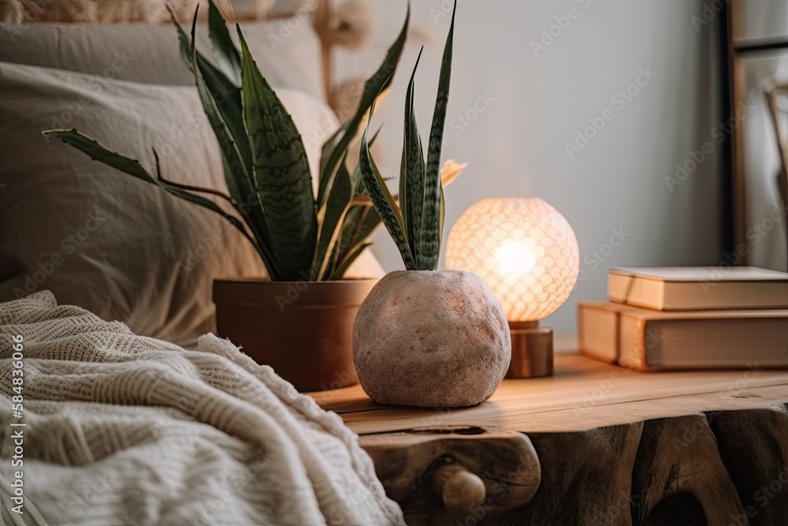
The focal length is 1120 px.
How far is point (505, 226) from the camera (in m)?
1.267
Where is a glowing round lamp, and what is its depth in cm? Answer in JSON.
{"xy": [520, 269], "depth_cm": 126.2}
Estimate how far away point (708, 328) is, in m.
1.273
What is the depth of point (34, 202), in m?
1.277
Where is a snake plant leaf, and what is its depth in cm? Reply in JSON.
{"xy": [229, 139], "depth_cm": 118.6}
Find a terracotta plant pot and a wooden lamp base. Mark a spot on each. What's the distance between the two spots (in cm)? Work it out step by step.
Terracotta plant pot: at (294, 326), depth: about 116.7 cm
Wooden lamp base: at (530, 350), depth: about 126.1 cm
Gap in the image plane: about 26.1 cm
Depth gap = 126.1 - 116.7 = 9.4 cm
Straight-line distance = sqrt(gap in the image plane^2 + depth gap^2) = sqrt(26.1^2 + 9.4^2) = 27.7 cm
